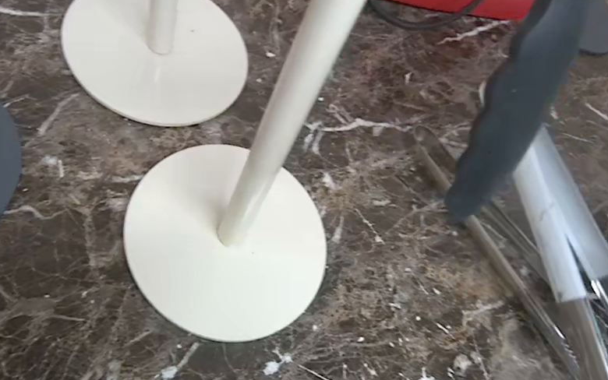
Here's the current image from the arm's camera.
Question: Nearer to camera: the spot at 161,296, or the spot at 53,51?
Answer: The spot at 161,296, it seems.

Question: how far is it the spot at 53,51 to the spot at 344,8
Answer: ~27.8 cm

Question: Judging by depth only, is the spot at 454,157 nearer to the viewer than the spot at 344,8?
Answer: Nope.

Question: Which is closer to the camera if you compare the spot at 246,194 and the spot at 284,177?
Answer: The nearer one is the spot at 246,194.

